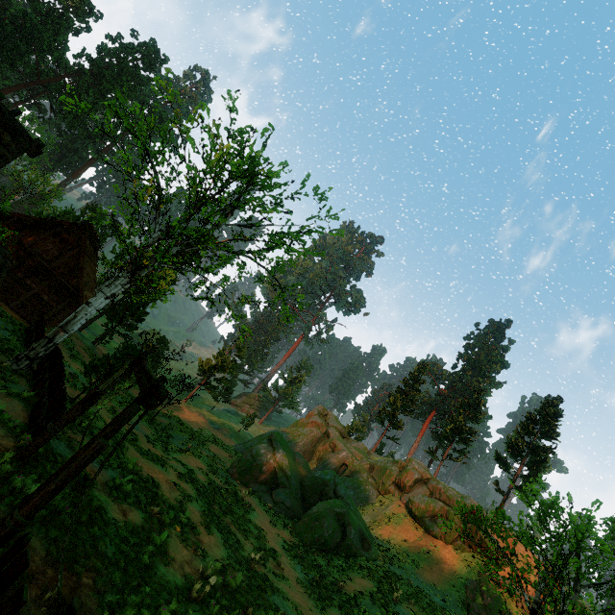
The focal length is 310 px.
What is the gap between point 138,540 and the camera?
8.53m

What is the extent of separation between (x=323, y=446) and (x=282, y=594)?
26.8 m

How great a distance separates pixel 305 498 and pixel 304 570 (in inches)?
355

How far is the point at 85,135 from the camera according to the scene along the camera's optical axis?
2308 inches

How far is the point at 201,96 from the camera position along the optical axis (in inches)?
3071

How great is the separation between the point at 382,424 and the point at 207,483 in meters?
32.3

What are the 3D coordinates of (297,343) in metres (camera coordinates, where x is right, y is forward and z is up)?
(-2.53, 77.06, -9.03)

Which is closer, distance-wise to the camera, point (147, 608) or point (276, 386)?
point (147, 608)

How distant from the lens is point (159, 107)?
67812mm

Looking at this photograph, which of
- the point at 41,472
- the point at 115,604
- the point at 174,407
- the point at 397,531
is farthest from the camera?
the point at 174,407

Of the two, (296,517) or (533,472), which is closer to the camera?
(296,517)

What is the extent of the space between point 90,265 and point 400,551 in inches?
1403

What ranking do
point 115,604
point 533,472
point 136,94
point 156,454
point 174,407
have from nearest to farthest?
point 115,604
point 156,454
point 533,472
point 174,407
point 136,94

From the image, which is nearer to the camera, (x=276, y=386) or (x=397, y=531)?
(x=397, y=531)

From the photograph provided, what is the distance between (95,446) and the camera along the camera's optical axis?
541 cm

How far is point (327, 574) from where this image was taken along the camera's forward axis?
18.8 metres

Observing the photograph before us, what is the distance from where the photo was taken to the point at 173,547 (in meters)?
9.99

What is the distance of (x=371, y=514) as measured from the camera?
98.4ft

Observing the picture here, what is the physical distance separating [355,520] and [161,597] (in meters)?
20.2

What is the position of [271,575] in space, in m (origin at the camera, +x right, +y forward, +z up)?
(-1.65, 14.07, -12.25)

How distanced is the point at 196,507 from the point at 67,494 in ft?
26.8

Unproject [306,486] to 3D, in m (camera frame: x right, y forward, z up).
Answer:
(-0.12, 26.58, -15.49)

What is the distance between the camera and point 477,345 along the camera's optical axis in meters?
63.0
